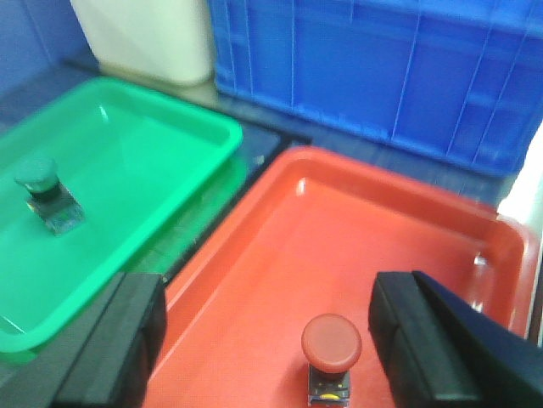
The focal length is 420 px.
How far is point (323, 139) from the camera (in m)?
0.535
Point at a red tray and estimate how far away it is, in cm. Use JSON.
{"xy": [327, 220], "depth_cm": 43.5}
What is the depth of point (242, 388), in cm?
32.0
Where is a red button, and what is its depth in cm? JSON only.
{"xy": [331, 339], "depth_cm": 26.6}
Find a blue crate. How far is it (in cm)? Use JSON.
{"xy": [434, 78], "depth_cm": 44.3}
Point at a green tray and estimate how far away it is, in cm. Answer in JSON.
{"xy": [132, 149], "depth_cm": 53.2}
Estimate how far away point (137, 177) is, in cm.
49.4
